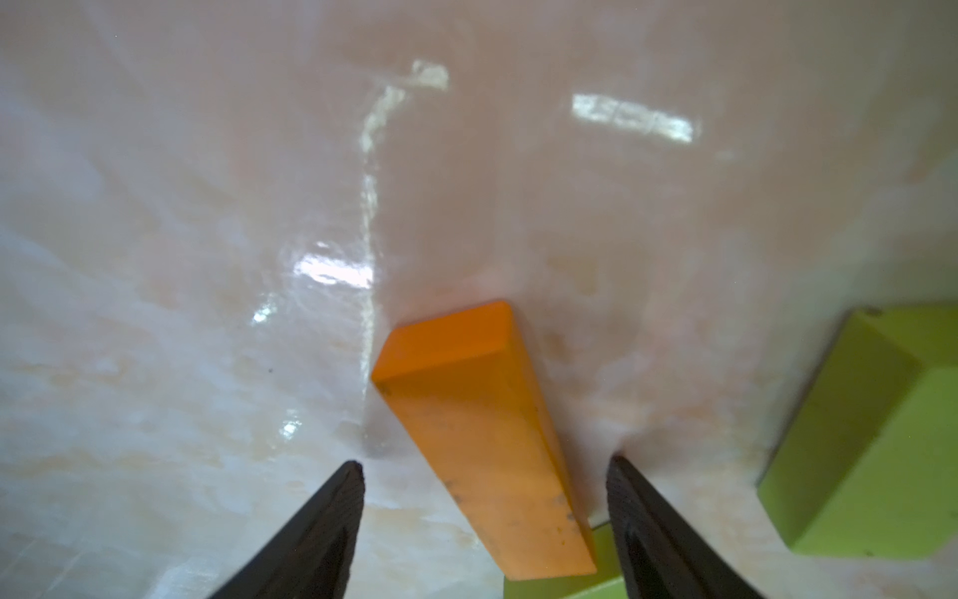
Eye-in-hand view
How much must you move, and which ways, to put your fingers on the orange block at (454, 377)? Answer: 0.005 m left; 0.047 m up; 0.014 m back
depth of the green block at (859, 483) Answer: 0.071 m
To aim the TCP right at the green block at (859, 483), is that up or down in the image? Answer: Up
Where is the green block at (859, 483) left-right relative to the gripper fingers, and how far? Answer: 0.080 m right
